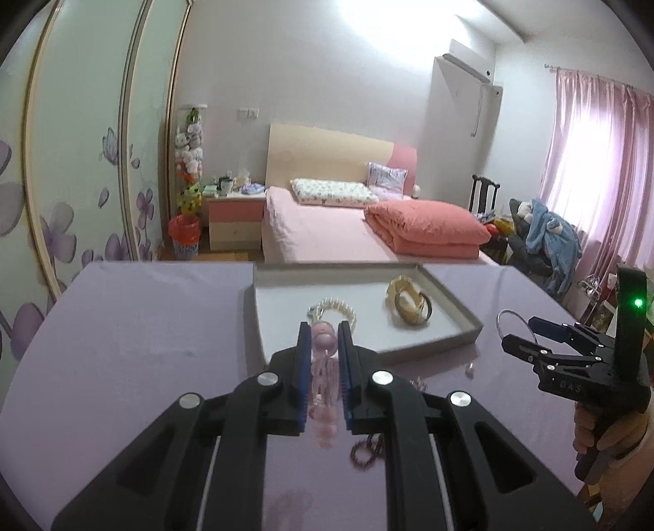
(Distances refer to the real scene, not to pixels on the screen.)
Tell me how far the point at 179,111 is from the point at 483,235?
7.752 ft

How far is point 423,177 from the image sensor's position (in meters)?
2.535

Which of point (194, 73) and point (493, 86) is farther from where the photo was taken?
point (493, 86)

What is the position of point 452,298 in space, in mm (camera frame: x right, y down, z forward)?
(218, 57, 404)

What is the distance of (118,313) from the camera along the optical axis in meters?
0.276

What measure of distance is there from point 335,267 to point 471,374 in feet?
0.925

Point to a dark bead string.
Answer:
(365, 451)

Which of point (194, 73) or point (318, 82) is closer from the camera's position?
point (194, 73)

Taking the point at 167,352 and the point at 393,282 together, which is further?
the point at 393,282

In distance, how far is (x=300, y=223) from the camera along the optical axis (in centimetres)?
149.3

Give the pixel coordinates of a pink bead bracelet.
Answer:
(324, 370)

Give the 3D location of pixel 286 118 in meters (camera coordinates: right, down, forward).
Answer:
(-0.342, -1.235, 1.879)

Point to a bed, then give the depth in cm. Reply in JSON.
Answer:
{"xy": [326, 233], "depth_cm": 141.9}

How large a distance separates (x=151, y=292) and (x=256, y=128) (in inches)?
76.57

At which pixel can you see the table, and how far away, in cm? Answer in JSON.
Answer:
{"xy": [139, 329], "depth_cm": 26.6}

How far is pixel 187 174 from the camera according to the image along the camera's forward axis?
1.674 m

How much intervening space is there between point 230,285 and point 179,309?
3.72 inches

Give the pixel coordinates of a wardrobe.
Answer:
(76,162)

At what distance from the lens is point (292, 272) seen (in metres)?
0.420

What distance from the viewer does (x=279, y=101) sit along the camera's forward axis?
1788 mm

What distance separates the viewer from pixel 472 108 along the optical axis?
2265 millimetres

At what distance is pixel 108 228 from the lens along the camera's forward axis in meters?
0.916

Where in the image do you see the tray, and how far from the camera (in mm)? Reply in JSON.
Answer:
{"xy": [455, 312], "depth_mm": 392}
